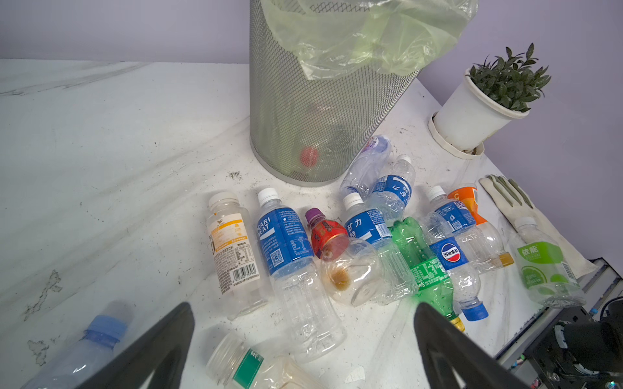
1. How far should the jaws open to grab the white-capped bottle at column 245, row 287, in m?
I'd estimate 0.054 meters.
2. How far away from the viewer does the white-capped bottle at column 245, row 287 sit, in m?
0.246 meters or so.
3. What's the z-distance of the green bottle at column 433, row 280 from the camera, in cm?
It's roughly 30.9 centimeters from the lens.
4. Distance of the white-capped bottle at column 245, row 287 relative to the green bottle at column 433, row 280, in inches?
~10.1 inches
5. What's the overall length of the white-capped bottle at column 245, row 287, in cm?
close to 15.1 centimeters
